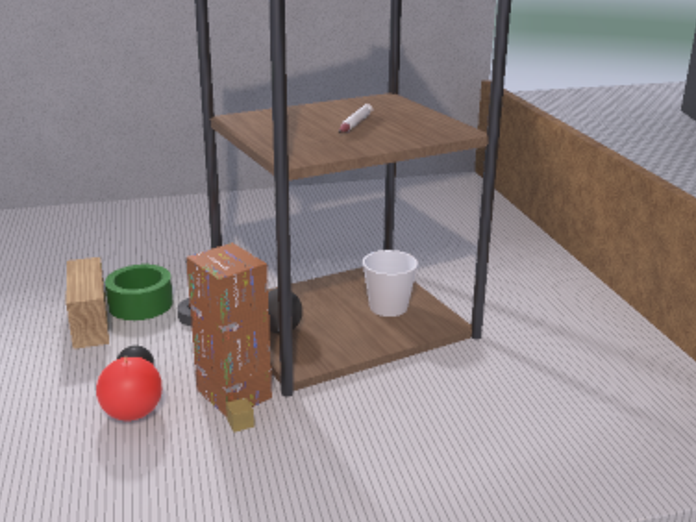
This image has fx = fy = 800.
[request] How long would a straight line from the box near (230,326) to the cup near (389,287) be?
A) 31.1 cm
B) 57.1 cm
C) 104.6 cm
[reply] A
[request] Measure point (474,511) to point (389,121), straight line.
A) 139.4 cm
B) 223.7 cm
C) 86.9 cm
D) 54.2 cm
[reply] D
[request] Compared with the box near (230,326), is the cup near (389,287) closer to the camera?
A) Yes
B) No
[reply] B
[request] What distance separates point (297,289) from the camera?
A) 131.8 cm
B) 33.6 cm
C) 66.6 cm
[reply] A
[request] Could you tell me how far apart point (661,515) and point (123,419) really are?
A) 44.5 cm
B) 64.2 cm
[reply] B
